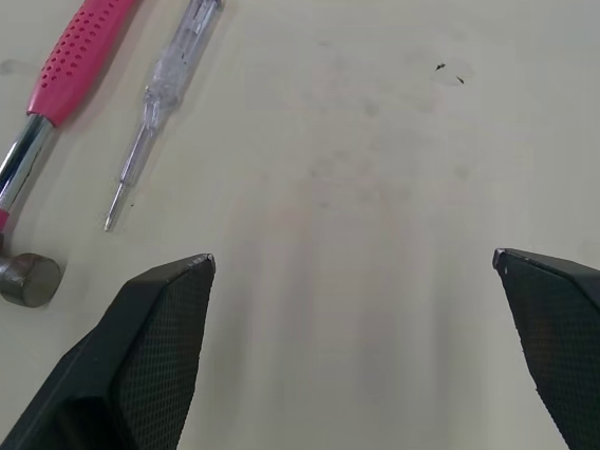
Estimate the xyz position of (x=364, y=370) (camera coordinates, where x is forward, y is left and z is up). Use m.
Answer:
(0.150, -0.024, -0.053)

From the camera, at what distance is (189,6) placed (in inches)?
8.10

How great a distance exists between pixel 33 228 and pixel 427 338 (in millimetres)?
162

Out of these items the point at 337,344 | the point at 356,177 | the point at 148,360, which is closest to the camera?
the point at 148,360

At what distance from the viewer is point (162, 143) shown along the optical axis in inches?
7.31

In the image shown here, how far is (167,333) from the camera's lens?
0.237 feet

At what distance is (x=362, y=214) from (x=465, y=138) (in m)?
0.060

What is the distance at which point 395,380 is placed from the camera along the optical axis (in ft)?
0.486

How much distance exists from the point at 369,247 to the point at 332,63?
0.093 m

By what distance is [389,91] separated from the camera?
0.635 ft

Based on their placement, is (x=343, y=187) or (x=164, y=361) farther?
(x=343, y=187)

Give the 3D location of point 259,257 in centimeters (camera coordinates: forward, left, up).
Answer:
(16.6, 1.6, -1.3)

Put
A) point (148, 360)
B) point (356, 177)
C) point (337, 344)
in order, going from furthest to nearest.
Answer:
1. point (356, 177)
2. point (337, 344)
3. point (148, 360)

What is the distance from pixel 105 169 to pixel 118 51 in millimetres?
65

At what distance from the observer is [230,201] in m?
0.175

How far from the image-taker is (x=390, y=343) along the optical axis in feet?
0.503

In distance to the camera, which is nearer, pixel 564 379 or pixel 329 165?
pixel 564 379

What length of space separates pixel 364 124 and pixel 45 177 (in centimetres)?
14.0

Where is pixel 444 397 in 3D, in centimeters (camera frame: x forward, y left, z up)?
(14.4, -5.1, -6.1)

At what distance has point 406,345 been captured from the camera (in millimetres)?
153

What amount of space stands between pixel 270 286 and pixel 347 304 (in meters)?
0.030

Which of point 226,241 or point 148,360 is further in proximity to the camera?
point 226,241

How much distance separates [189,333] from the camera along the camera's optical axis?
84mm
